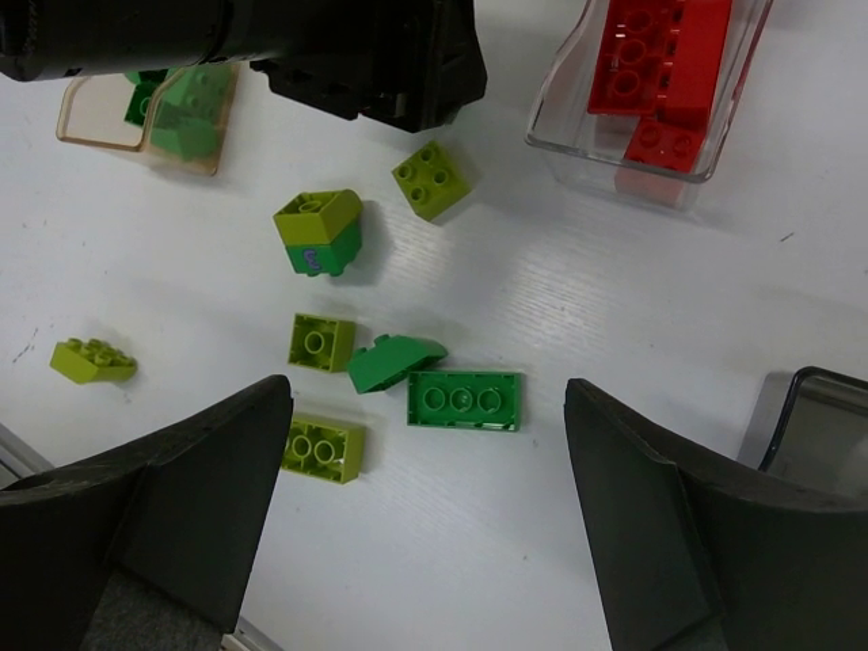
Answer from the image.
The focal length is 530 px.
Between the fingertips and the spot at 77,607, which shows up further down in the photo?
The spot at 77,607
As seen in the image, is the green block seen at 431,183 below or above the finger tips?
Above
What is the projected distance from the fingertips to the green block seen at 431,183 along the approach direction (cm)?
17.0 cm
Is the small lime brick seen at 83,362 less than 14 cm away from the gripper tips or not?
No
